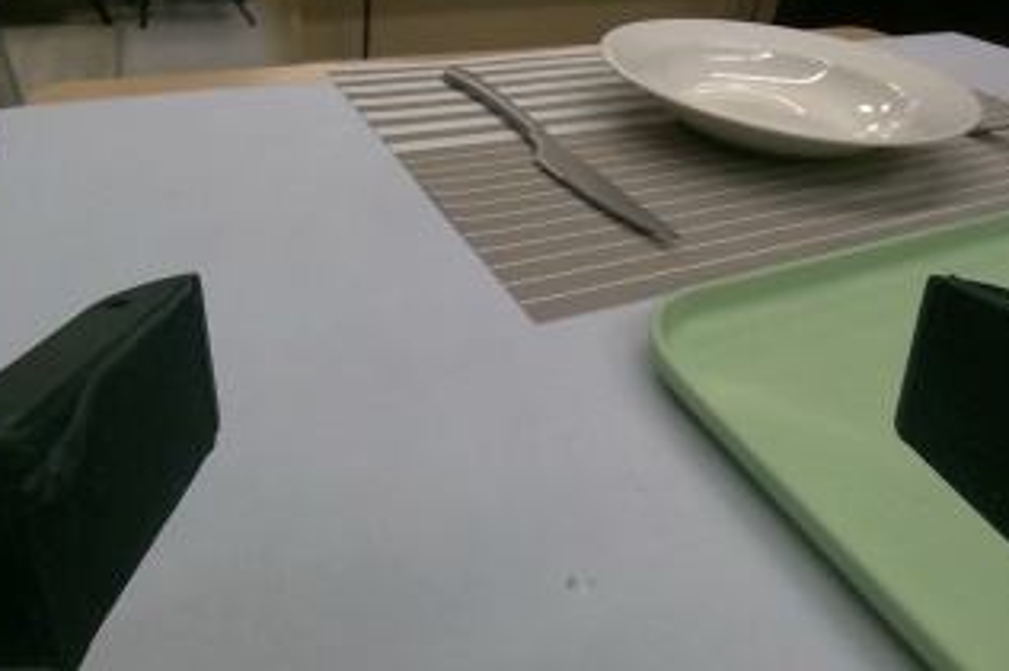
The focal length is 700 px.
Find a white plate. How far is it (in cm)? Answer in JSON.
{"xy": [799, 94], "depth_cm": 45.9}
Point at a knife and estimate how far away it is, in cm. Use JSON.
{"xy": [563, 167], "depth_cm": 35.4}
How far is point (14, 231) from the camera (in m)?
0.279
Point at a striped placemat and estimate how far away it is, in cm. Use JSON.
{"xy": [761, 212], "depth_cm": 33.4}
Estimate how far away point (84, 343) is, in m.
0.071
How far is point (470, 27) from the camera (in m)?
1.688
